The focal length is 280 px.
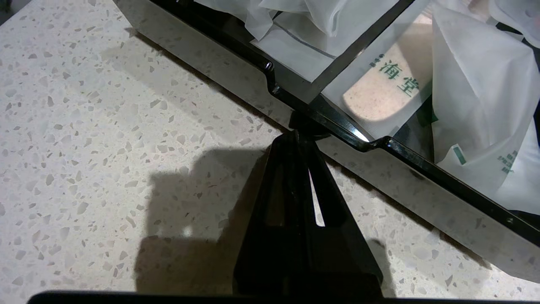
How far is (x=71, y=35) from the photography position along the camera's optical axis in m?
0.15

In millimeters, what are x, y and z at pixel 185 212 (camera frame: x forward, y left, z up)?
(126, 39, -26)

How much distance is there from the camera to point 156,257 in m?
0.12

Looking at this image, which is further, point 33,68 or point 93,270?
point 33,68

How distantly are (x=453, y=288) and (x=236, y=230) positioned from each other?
101 mm

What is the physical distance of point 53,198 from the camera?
126 mm

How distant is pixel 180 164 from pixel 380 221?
3.89 inches

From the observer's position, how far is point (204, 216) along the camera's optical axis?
126mm

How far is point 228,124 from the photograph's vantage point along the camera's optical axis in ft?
0.45

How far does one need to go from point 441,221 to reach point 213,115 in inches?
4.42

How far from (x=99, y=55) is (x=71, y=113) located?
35 millimetres

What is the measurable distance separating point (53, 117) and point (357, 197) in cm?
15.5

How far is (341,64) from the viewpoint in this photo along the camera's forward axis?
0.12m

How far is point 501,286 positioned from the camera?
0.404ft

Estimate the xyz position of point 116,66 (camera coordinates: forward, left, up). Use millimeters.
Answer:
(144, 81, 47)

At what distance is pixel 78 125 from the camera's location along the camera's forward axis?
0.14m

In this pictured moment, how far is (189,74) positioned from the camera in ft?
0.47

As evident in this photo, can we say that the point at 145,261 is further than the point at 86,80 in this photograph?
No

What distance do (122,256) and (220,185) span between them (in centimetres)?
5.3

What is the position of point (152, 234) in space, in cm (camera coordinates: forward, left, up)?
(12.3, 5.3, -3.5)

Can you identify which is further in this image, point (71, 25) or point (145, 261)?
point (71, 25)
